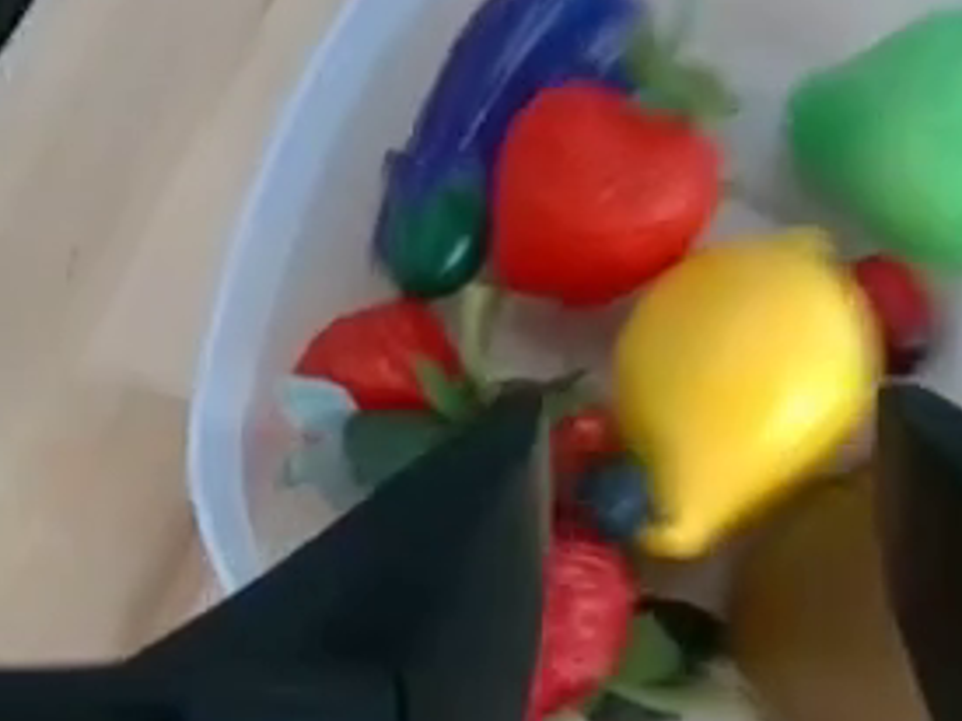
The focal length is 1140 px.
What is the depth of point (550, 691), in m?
0.16
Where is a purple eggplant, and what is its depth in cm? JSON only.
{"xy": [498, 75], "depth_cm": 20.7}
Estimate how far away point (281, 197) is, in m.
0.20
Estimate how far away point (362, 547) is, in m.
0.07
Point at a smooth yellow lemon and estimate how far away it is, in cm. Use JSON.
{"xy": [743, 383], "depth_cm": 18.0}
